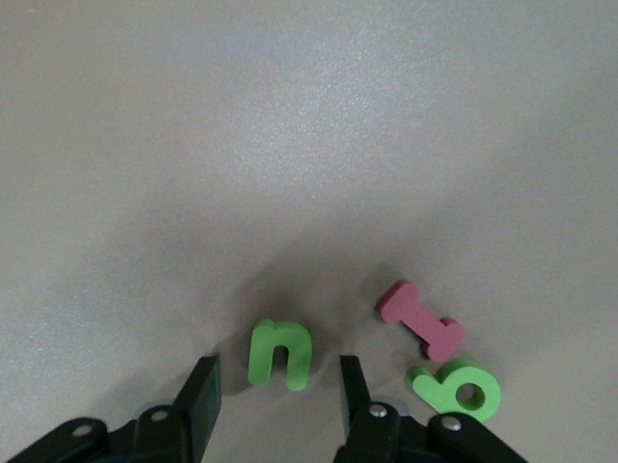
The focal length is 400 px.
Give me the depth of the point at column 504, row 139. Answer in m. 0.150
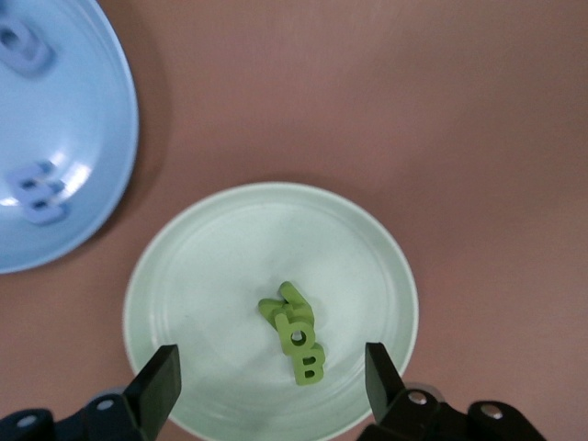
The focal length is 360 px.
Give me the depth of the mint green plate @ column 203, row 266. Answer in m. 0.247
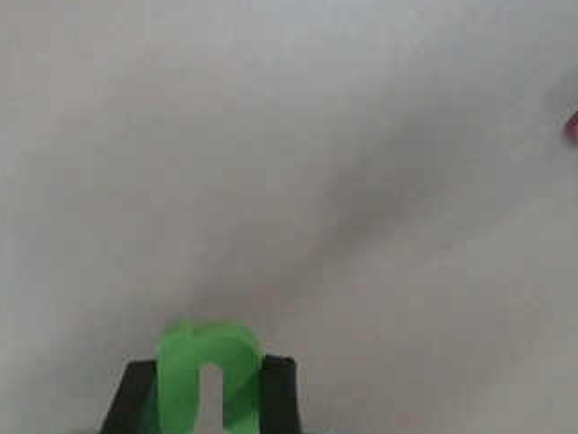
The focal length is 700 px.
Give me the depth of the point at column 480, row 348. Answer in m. 0.228
